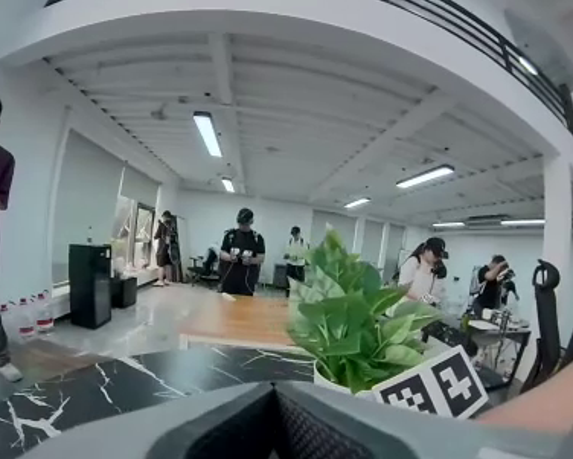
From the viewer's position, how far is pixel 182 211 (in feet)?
17.29

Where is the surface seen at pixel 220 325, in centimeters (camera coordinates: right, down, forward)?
(-42.9, 61.1, 135.5)

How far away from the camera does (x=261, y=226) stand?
5456 mm

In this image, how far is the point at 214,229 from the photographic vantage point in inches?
210.09

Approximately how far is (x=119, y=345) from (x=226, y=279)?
143.5 cm

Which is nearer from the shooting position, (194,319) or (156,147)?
(194,319)

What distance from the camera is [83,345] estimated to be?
5.616 ft

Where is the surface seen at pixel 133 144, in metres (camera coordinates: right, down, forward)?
(-2.683, -1.629, 3.641)

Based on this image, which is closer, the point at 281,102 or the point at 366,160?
the point at 281,102

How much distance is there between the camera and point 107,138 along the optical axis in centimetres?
297.6

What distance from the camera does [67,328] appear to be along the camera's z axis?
194.7 cm

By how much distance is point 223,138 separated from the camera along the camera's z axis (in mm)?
3514

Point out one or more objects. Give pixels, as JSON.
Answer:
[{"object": "plant", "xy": [354, 317]}]

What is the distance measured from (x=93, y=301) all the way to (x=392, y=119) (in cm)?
419.4

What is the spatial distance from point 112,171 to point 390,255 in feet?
19.89

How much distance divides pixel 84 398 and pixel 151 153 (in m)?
5.14

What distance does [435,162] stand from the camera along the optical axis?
10.875ft

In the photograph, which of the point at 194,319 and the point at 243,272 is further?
the point at 243,272
